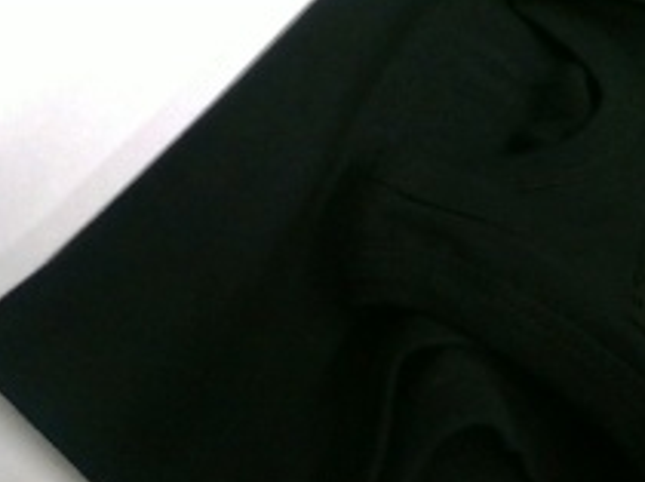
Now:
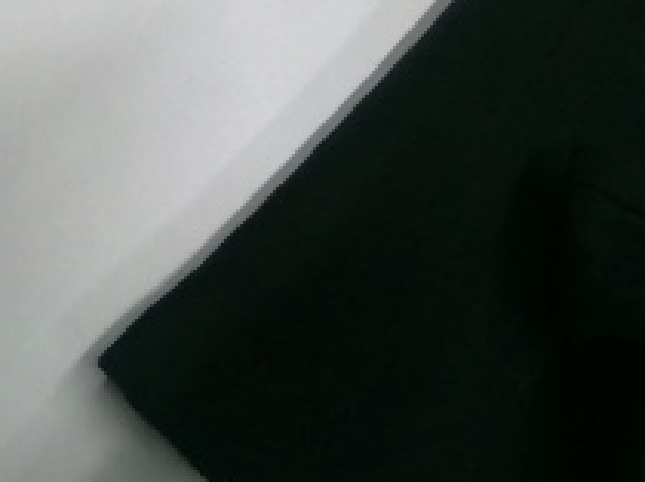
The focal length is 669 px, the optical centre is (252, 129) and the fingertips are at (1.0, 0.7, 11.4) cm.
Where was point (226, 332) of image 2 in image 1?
[65, 315]
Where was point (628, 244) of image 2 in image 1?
[400, 226]
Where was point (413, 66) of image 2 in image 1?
[261, 76]
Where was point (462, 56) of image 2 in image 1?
[306, 67]
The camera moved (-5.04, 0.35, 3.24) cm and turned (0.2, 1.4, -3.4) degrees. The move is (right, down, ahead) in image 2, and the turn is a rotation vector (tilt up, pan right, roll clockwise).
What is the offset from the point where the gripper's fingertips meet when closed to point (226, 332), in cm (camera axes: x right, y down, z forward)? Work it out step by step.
Match in image 1: (65, 315)
Lens distortion: small
With the camera's turn undone = (65, 315) rotated by (-0.2, -1.4, 3.4) degrees = (36, 307)
Disparity in x = 36 - 226 = -190 px
Pixels from centre = 36 - 252 = -216 px
Depth = (focal length × move right - pixels from centre × move ahead) / disparity = (669 × (-5.04) - (-216) × 3.24) / (-190) = (-3371.76 - (-699.84)) / (-190) = -2671.92 / (-190) = 14.1 cm
Right of the camera = (x - centre x) × depth / focal length = (226 - 252) × 14.1 / 669 = -0.5 cm
Down from the camera = (y - centre y) × depth / focal length = (332 - 129) × 14.1 / 669 = 4.3 cm
From the fingertips = (right, down, depth) - fingertips = (-0.5, 4.3, 14.1) - (1.0, 0.7, 11.4) = (-1.5, 3.6, 2.7) cm
Is that point where the fingertips would close? no
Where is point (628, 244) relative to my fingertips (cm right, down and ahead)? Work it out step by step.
Match in image 1: (400, 226)
Lens distortion: small
With the camera's turn undone = (400, 226) rotated by (-0.2, -1.4, 3.4) degrees = (377, 236)
Disparity in x = 377 - 628 = -251 px
Pixels from centre = 377 - 252 = 125 px
Depth = (focal length × move right - pixels from centre × move ahead) / disparity = (669 × (-5.04) - 125 × 3.24) / (-251) = (-3371.76 - 405) / (-251) = -3776.76 / (-251) = 15.0 cm
Right of the camera = (x - centre x) × depth / focal length = (628 - 252) × 15.0 / 669 = 8.4 cm
Down from the camera = (y - centre y) × depth / focal length = (244 - 129) × 15.0 / 669 = 2.6 cm
From the fingertips = (right, down, depth) - fingertips = (8.4, 2.6, 15.0) - (1.0, 0.7, 11.4) = (7.4, 1.9, 3.6) cm
Is that point where the fingertips would close? no
